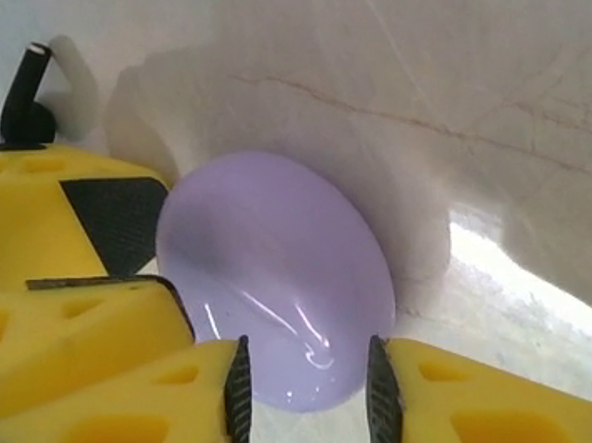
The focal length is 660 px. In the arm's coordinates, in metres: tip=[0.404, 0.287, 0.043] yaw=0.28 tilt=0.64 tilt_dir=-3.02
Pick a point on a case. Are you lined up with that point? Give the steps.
Case: pixel (279, 278)
Where the gripper would land, going straight down: (371, 310)
Error right in the picture: about -0.015 m
Error up in the picture: about 0.003 m
Picture right, in the arm's axes = (cos(yaw), sin(yaw)) = (cos(0.28), sin(0.28)) = (0.961, 0.276)
Picture up, in the arm's axes = (-sin(yaw), cos(yaw)) = (-0.276, 0.961)
Move = error right * picture right + error up * picture up = -0.015 * (0.961, 0.276) + 0.003 * (-0.276, 0.961) = (-0.015, -0.001) m
Goal = tip + move = (0.404, 0.287) + (-0.015, -0.001) = (0.389, 0.286) m
Length of the move = sqrt((-0.015)^2 + (-0.001)^2) = 0.015 m
Lined up (within 0.02 m)? 0.015 < 0.02, so yes
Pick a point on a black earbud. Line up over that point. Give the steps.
Black earbud: pixel (29, 99)
Where the gripper would land, going straight down: (371, 310)
Error right in the picture: about -0.102 m
Error up in the picture: about 0.016 m
Picture right, in the arm's axes = (cos(yaw), sin(yaw)) = (cos(0.28), sin(0.28)) = (0.961, 0.276)
Picture up, in the arm's axes = (-sin(yaw), cos(yaw)) = (-0.276, 0.961)
Move = error right * picture right + error up * picture up = -0.102 * (0.961, 0.276) + 0.016 * (-0.276, 0.961) = (-0.102, -0.013) m
Goal = tip + move = (0.404, 0.287) + (-0.102, -0.013) = (0.302, 0.274) m
Length of the move = sqrt((-0.102)^2 + (-0.013)^2) = 0.103 m
Lined up before moving (within 0.02 m)? 0.103 >= 0.02, so no
